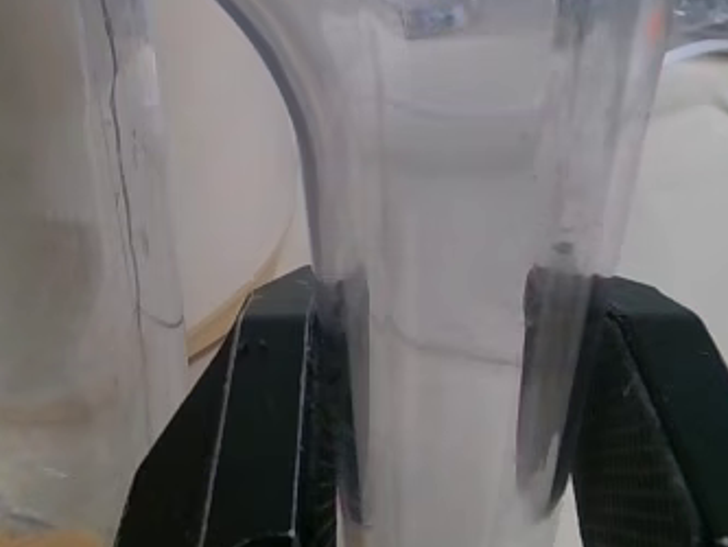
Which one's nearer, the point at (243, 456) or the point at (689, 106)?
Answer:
The point at (243, 456).
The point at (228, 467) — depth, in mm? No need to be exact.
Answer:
Approx. 65 mm.
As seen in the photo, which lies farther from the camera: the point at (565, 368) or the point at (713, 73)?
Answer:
The point at (713, 73).
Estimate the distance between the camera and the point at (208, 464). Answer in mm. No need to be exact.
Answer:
Approx. 65 mm.
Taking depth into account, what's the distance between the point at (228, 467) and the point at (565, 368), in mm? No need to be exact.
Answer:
Approx. 34 mm.
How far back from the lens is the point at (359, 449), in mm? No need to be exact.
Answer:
Approx. 83 mm.
